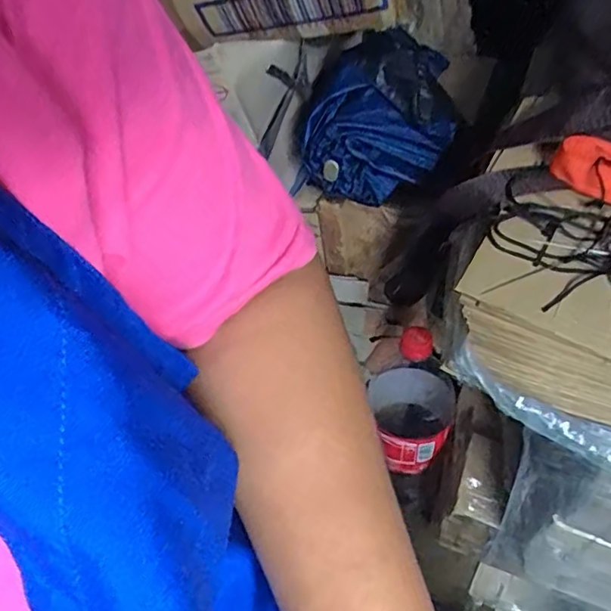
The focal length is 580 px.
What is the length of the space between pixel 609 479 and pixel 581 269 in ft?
0.432

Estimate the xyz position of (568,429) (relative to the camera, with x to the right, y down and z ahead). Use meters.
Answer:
(0.156, 0.074, 0.342)

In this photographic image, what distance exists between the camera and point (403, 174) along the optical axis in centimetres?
53.0

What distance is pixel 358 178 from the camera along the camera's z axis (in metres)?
0.540

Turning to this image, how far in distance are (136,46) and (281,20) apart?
0.342 meters

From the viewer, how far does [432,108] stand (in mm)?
521

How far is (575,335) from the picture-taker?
34.8 cm

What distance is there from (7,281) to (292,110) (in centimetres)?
51.7

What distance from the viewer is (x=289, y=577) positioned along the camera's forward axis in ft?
0.711

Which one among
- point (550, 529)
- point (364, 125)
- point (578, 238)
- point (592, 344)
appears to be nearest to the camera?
point (592, 344)

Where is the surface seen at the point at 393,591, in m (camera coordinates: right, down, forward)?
(0.032, 0.103, 0.207)

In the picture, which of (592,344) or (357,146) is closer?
(592,344)

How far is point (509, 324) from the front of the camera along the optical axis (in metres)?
0.359

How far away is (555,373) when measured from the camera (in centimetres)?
35.8

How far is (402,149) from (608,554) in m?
0.368

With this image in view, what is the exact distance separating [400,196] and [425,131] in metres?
0.062

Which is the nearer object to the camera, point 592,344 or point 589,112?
point 592,344

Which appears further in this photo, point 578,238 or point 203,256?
point 578,238

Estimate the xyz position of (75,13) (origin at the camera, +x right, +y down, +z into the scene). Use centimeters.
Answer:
(-6.7, -8.5, 16.9)

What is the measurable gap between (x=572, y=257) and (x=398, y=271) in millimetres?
202

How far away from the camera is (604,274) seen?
0.367 m

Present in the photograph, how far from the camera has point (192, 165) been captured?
217 millimetres

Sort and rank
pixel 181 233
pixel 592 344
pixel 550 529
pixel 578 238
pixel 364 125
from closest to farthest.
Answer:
1. pixel 181 233
2. pixel 592 344
3. pixel 578 238
4. pixel 550 529
5. pixel 364 125
